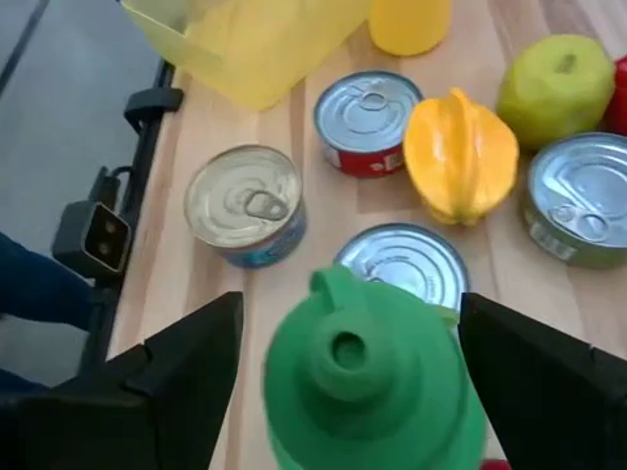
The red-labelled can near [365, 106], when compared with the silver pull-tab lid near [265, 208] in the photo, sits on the right.
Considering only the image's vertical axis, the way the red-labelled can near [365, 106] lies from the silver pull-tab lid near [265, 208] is up.
